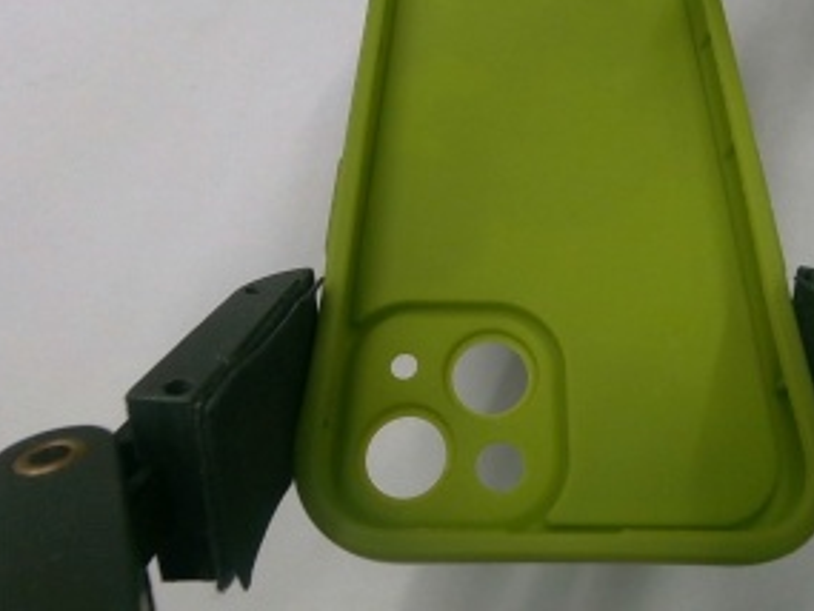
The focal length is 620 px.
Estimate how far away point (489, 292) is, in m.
0.095
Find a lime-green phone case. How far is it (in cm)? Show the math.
Location: (555, 229)
Edges: (329, 244), (775, 244)
Size in pixels = 775 - 329 = 446 px
Actual size: about 6.7 cm
Distance from the camera = focal length * actual size / size in pixels = 620 * 6.7 / 446 = 9.3 cm
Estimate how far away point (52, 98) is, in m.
0.248
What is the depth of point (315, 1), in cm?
23.9
